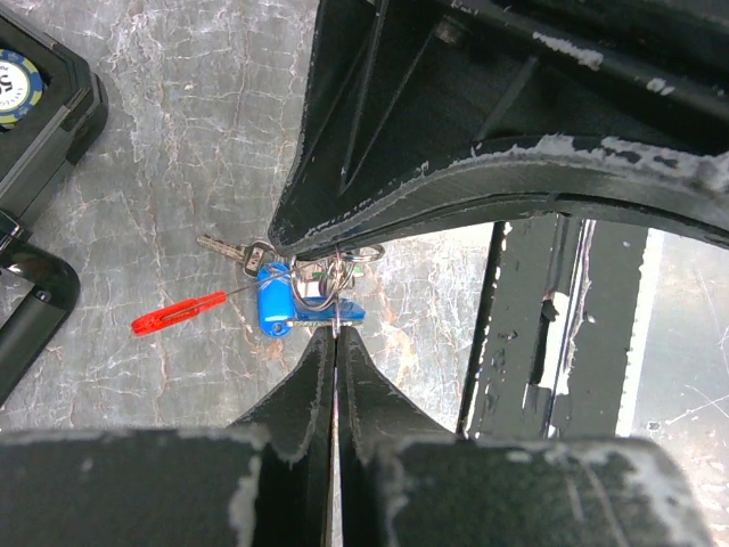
Of the surface at (x=620, y=99) and the surface at (x=515, y=229), the one with the larger depth is the surface at (x=515, y=229).
Of the surface at (x=312, y=230) and the surface at (x=247, y=80), the one with the larger depth is the surface at (x=247, y=80).
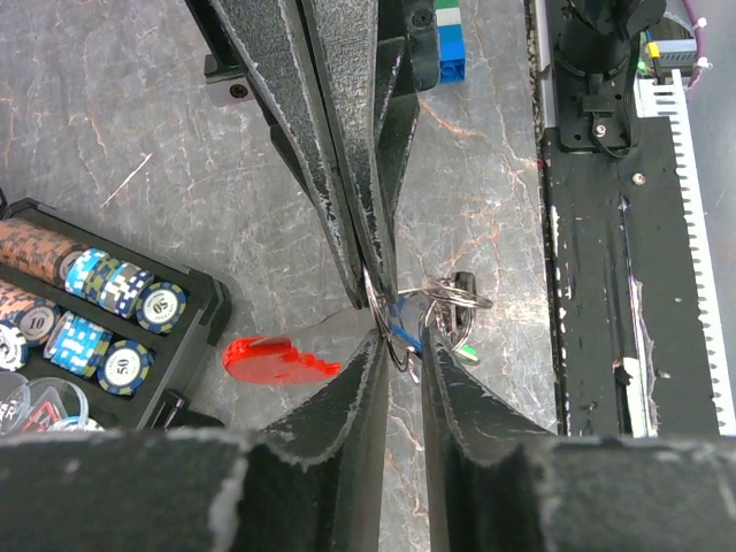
Of the surface at (x=690, y=362) and the surface at (x=223, y=207), the one with the larger depth is the surface at (x=223, y=207).
Of the surface at (x=188, y=39) and the surface at (x=629, y=324), the one with the larger depth is the surface at (x=188, y=39).
